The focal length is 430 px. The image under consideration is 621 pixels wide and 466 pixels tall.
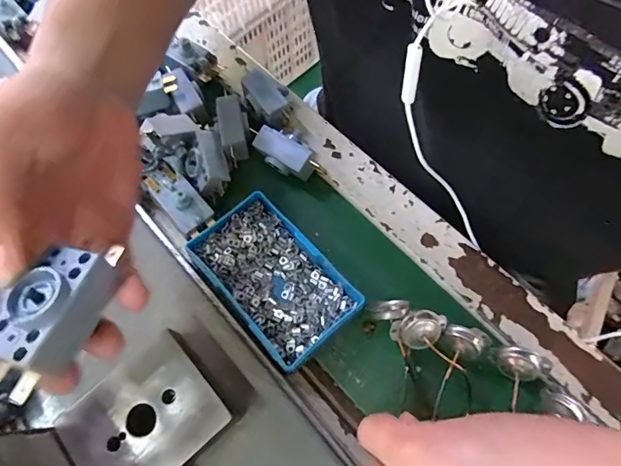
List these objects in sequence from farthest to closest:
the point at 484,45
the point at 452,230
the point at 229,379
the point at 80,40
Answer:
the point at 452,230
the point at 229,379
the point at 484,45
the point at 80,40

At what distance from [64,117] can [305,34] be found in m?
1.09

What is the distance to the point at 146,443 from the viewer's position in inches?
8.98

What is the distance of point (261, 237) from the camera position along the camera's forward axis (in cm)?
31.3

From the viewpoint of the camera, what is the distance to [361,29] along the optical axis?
0.30m

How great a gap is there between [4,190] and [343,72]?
0.28 metres

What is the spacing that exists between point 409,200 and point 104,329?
236 millimetres

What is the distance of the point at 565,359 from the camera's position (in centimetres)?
28.8

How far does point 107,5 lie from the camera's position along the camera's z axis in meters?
0.23

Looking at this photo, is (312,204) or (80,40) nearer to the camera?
(80,40)

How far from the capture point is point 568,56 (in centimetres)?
19.8

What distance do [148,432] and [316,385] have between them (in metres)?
0.11

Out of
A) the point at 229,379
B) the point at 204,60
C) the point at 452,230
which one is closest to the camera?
the point at 229,379

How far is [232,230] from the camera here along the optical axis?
31.3 centimetres

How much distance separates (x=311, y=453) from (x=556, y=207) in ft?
0.70

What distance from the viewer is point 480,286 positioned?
308 mm

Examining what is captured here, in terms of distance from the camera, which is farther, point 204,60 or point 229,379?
point 204,60

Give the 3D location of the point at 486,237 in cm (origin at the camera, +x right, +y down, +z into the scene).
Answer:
(12.6, 0.3, 31.4)

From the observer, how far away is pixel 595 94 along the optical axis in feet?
0.66

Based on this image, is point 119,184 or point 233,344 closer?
point 119,184

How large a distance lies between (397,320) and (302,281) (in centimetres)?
7.2

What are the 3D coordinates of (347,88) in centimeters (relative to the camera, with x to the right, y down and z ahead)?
(3.2, -12.5, 37.0)

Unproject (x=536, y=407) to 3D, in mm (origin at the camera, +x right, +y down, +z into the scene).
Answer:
(141, 109, 276)
